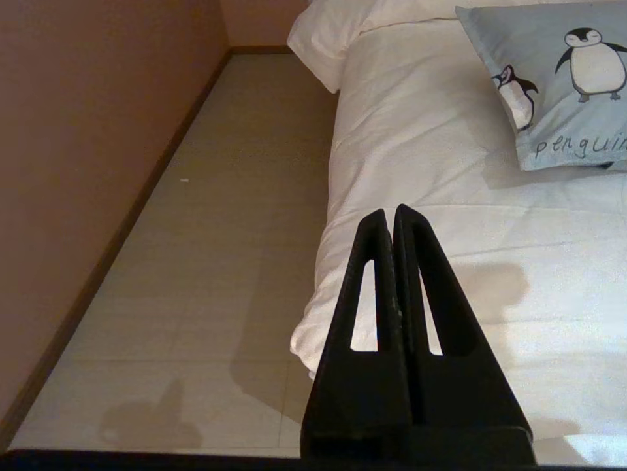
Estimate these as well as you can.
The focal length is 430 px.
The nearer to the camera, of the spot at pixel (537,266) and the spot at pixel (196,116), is the spot at pixel (537,266).
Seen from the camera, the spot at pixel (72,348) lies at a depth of 110.0 cm.
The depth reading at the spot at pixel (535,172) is 51.9 cm.
